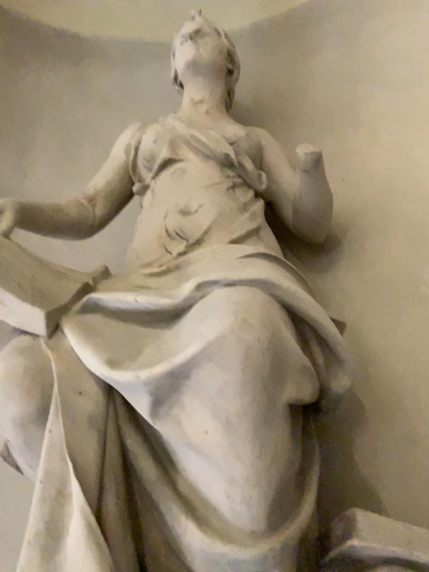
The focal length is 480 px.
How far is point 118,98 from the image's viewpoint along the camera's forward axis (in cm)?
323

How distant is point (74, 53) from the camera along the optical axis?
3307 mm

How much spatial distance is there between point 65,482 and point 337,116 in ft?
7.74

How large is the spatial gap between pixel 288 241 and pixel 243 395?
1.50 m

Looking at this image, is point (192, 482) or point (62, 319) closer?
point (192, 482)

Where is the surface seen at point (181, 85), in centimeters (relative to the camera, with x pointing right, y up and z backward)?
(-18, 106, -255)

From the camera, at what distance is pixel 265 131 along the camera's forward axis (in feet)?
9.51

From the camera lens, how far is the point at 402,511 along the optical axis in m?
1.90

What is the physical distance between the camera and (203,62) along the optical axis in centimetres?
243

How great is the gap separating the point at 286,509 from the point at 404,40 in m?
2.47

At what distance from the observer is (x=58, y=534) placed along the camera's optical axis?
1.12m

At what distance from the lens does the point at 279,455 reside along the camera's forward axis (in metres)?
1.18

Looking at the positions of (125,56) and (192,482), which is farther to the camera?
(125,56)

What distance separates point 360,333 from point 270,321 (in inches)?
45.7

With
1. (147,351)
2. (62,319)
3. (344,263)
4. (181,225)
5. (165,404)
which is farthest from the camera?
(344,263)

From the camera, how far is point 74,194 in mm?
2895

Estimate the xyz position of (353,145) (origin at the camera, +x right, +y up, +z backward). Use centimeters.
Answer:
(74, 75, -258)

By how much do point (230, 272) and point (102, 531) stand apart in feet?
2.41

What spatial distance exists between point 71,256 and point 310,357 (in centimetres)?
175

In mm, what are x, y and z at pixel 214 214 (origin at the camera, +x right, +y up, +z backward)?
(-4, 280, -1917)

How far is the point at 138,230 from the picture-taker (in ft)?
6.72

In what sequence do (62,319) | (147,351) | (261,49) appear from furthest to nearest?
1. (261,49)
2. (62,319)
3. (147,351)

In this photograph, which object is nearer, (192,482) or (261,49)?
(192,482)
